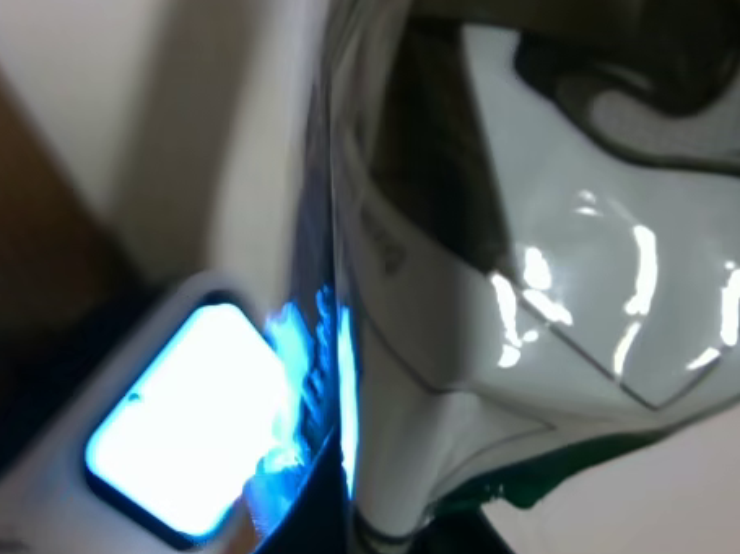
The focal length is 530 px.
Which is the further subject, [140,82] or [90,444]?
[140,82]

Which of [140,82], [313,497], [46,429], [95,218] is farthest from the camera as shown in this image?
[95,218]

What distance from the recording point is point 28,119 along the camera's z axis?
25.1 centimetres

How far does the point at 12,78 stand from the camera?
0.242 metres

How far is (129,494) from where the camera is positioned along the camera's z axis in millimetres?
181

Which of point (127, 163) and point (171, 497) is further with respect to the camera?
point (127, 163)

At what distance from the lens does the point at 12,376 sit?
0.727 ft

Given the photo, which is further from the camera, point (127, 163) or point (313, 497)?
point (127, 163)

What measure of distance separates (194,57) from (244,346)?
0.125 meters

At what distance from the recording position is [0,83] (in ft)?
0.799

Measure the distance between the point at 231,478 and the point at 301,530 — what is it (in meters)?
0.167

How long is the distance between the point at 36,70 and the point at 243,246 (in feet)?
0.392

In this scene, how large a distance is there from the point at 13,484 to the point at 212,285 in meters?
0.091

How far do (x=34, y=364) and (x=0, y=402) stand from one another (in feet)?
0.068

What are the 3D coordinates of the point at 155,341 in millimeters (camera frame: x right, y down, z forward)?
(-77, 23, 191)

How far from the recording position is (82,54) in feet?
0.753

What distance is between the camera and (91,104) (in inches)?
9.48

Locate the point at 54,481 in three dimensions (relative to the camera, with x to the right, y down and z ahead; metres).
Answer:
(-0.096, 0.063, 0.163)

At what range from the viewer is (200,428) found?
8.07 inches

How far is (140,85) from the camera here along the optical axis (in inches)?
9.14

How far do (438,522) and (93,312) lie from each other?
0.247 meters

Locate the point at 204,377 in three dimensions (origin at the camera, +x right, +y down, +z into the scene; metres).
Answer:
(-0.064, 0.039, 0.207)

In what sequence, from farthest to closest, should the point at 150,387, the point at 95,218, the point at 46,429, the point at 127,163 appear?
the point at 95,218 > the point at 127,163 > the point at 150,387 > the point at 46,429
